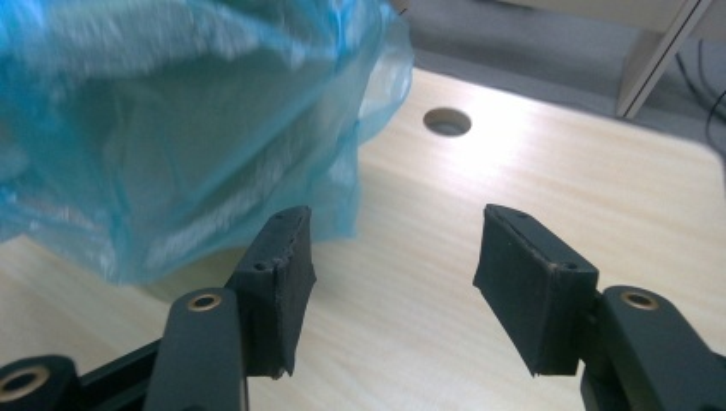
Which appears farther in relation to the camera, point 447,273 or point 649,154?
point 649,154

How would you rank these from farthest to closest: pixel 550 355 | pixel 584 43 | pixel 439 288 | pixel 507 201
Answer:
1. pixel 584 43
2. pixel 507 201
3. pixel 439 288
4. pixel 550 355

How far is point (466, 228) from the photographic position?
0.299 m

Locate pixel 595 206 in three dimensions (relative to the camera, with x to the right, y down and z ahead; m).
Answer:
(0.199, -0.001, 0.315)

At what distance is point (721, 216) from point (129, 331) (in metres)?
0.465

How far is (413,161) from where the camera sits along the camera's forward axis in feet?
1.147

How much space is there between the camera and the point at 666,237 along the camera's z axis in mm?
294

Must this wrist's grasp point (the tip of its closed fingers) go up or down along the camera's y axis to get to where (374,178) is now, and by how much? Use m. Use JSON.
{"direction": "up", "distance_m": 0.033}

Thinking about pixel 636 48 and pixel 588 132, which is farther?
pixel 636 48

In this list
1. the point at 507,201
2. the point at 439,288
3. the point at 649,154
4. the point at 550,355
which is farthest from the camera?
the point at 649,154

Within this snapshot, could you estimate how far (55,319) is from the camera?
0.822 feet

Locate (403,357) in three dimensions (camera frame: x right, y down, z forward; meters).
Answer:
(0.026, 0.095, 0.234)

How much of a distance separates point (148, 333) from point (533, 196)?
0.314 m

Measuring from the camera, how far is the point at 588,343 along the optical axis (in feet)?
0.238

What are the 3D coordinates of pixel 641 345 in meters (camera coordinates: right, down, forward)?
(0.044, 0.022, 0.057)

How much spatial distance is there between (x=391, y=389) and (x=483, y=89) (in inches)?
13.50

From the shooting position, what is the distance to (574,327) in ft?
0.246

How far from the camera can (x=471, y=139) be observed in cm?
37.1

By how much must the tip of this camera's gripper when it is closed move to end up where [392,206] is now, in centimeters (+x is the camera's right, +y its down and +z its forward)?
(1.8, -0.9, 20.2)

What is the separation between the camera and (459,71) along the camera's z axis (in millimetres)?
1630

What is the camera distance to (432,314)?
25.2 centimetres

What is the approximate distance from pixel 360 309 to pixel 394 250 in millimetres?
54

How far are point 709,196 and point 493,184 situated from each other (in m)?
0.187

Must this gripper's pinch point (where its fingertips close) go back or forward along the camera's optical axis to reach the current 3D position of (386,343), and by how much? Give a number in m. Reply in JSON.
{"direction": "forward", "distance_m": 0.127}

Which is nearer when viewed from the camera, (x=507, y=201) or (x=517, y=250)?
(x=517, y=250)

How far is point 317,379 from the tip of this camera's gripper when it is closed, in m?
0.153

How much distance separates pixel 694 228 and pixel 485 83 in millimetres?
1405
